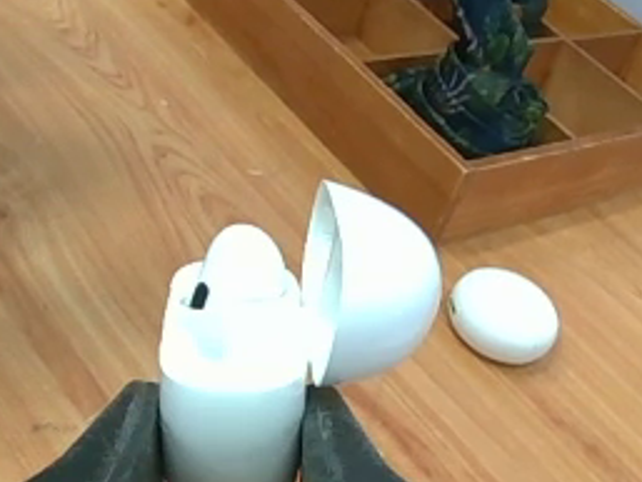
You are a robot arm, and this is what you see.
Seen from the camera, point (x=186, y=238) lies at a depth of 0.42 metres.
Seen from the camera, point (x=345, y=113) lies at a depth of 0.50 metres.
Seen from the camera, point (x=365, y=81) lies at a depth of 0.48 metres.
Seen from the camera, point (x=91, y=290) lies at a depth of 0.38 metres.
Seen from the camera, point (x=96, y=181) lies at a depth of 0.43 metres.
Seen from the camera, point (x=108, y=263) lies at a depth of 0.40 metres.
